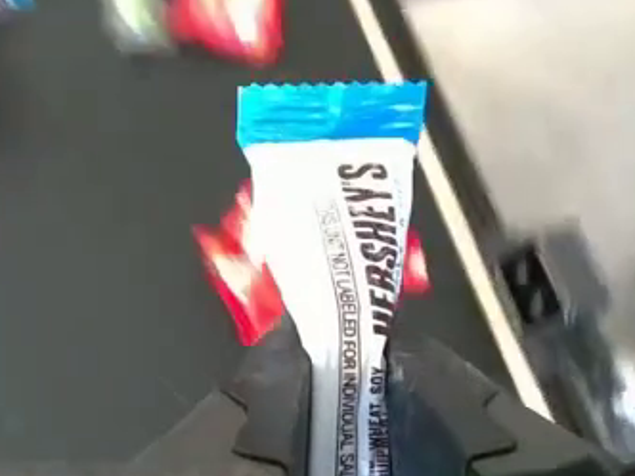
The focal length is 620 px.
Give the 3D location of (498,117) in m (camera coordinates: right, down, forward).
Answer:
(0.413, -0.277, 1.445)

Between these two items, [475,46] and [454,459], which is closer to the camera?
[454,459]

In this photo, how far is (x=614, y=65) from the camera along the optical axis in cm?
154.9

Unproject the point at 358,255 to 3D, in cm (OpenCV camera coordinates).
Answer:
(0.6, 0.3, 9.3)

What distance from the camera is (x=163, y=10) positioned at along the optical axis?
0.379 meters

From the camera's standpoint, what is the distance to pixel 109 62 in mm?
364

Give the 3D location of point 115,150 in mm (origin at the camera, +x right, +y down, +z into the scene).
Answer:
(-114, -50, 343)

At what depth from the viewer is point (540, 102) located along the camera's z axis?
4.846 ft

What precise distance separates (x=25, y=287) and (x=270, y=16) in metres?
0.213

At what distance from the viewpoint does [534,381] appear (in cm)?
32.7

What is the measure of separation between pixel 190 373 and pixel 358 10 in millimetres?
253

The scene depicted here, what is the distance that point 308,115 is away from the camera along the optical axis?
9.6 cm

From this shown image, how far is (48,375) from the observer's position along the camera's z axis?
0.294 metres

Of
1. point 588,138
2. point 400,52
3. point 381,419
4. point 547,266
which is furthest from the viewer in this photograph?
point 588,138

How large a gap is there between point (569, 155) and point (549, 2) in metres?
0.441

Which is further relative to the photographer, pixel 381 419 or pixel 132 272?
pixel 132 272

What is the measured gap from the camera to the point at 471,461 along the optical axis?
6.2cm

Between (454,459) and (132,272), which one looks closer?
(454,459)

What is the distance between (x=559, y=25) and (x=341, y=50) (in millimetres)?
1382

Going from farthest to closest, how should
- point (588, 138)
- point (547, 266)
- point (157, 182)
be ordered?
point (588, 138) → point (157, 182) → point (547, 266)

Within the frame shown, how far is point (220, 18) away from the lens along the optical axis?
372 mm

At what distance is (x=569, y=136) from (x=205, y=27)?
4.146ft

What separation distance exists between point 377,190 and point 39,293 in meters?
0.264
